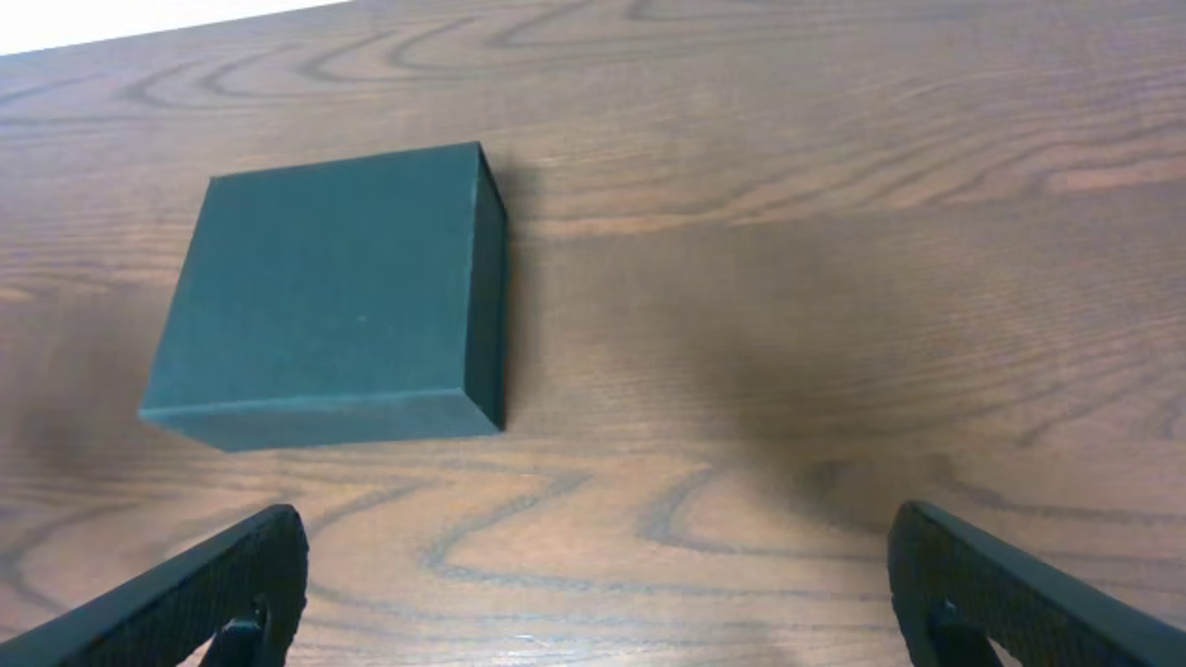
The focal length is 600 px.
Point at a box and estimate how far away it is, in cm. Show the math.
Location: (330, 339)
Edge pixels: (172, 308), (503, 287)
Apparent size = √((503 − 172)² + (308 − 287)²) = 332 px
True size ≈ 21.0 cm
Distance = focal length × true size ÷ apparent size = 600 × 21.0 ÷ 332 = 38.0 cm
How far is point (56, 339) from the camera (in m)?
0.488
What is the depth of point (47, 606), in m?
0.390
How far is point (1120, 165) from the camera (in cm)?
42.3
